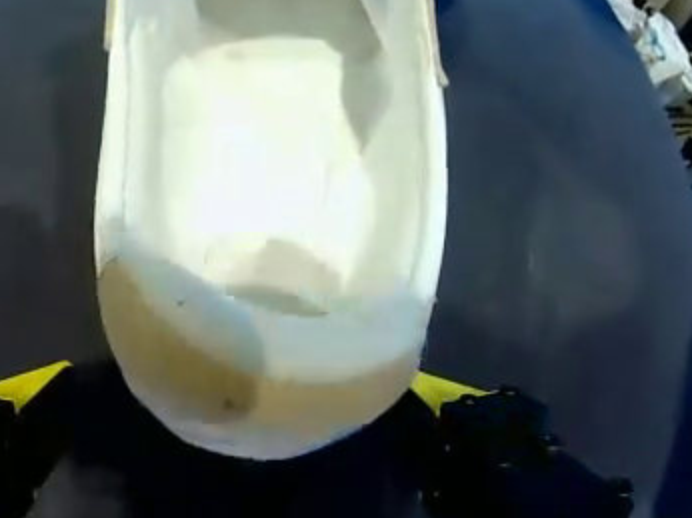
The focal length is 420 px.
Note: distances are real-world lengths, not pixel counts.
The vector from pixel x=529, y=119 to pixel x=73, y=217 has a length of 250 mm.
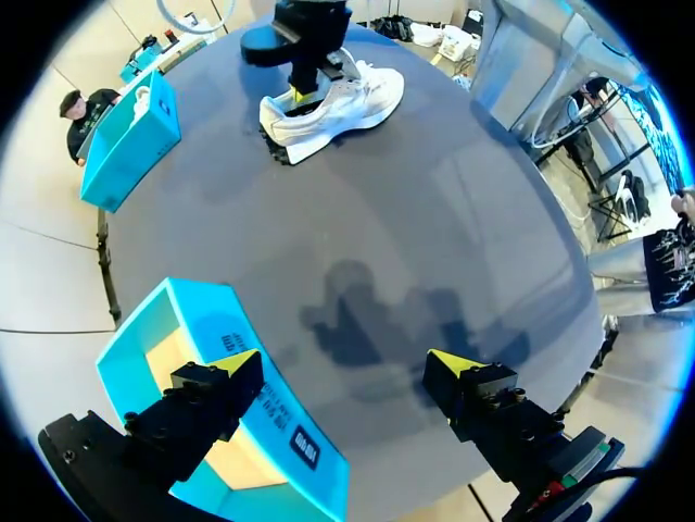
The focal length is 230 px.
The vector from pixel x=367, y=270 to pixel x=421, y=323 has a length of 112 mm.
